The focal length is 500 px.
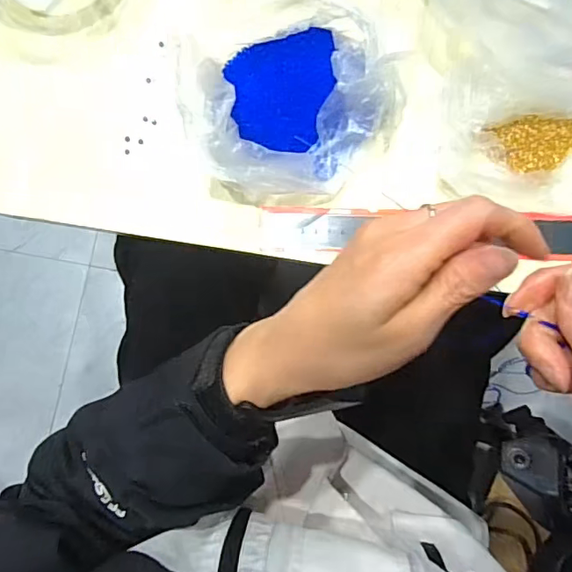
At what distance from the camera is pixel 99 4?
403mm

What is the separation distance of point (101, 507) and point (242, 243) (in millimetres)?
211

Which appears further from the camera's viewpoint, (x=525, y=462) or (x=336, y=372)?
(x=525, y=462)

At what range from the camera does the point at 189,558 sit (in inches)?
10.92

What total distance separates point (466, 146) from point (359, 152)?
0.242 ft

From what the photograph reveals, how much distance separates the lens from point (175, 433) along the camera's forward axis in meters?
0.251

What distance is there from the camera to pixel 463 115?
0.362 m

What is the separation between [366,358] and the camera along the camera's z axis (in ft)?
0.713

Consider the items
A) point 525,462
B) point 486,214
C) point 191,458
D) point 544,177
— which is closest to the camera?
point 486,214

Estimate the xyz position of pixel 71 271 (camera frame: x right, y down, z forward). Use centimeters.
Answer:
(-38.6, -2.8, 87.1)

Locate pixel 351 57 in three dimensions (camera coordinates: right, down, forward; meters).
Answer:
(0.045, -0.163, 0.354)

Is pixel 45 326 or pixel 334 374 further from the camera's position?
pixel 45 326

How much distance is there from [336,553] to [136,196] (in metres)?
0.281

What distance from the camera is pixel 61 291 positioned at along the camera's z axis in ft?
2.868

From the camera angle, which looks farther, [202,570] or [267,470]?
[267,470]

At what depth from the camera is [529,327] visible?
243 millimetres

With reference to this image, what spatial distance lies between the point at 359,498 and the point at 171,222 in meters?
0.259

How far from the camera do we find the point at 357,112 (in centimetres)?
36.0

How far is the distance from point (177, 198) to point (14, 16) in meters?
0.210

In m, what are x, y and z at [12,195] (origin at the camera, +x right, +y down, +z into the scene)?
(-0.213, -0.071, 0.372)

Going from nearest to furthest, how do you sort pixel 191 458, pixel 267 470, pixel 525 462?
pixel 191 458
pixel 525 462
pixel 267 470

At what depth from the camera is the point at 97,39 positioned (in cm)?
39.9

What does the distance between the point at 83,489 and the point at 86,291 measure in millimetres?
646
